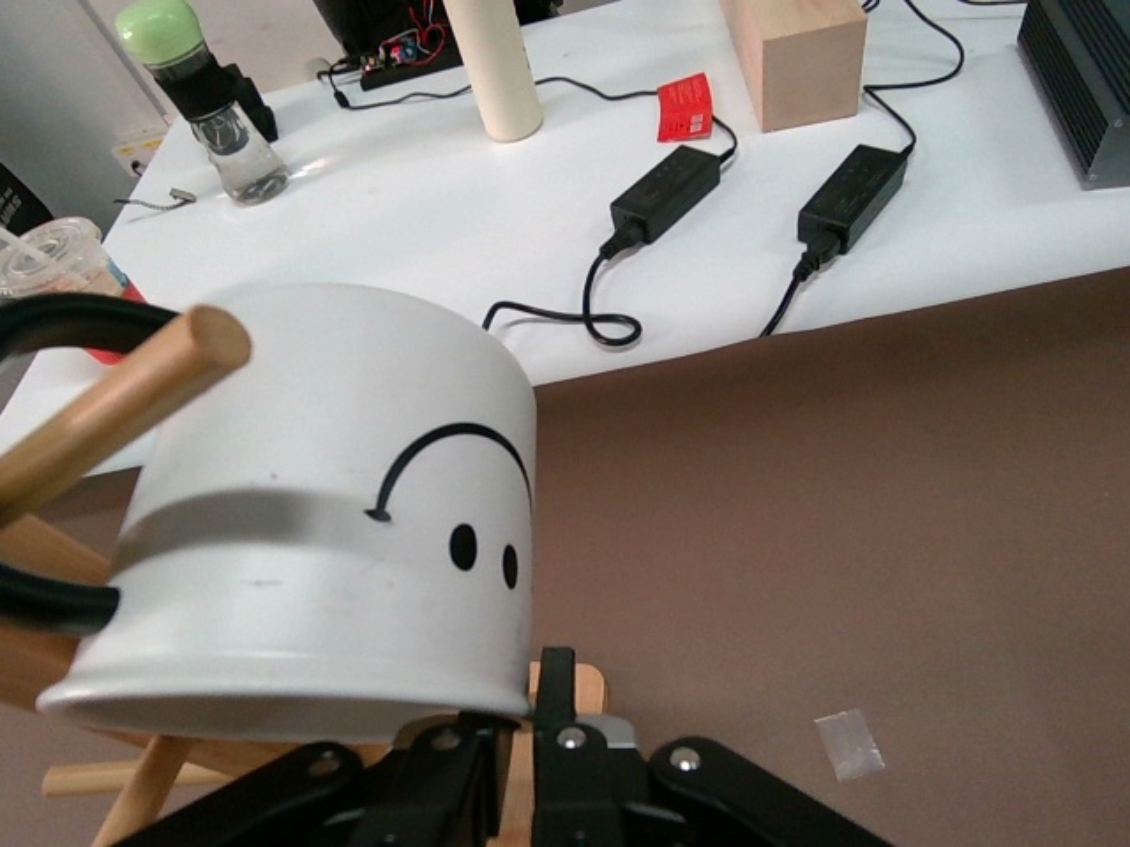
Looking at the cup located at column 323, row 574, how wide is it (millimeters)? Answer in JSON.

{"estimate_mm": 73}

Guess the length of the cup located at column 323, row 574. Report lengths in millimeters. Answer in JSON.

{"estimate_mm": 105}

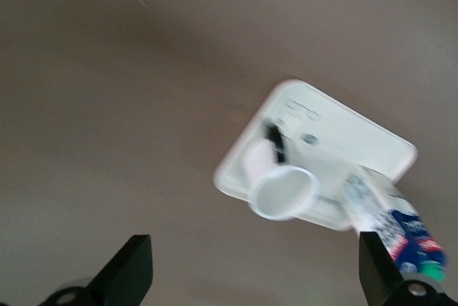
Looking at the white cup, how wide is it (millimeters)? Answer in JSON.

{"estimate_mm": 81}

Guess the length of the white cup. Report lengths in millimeters. Answer in JSON.

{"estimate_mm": 117}

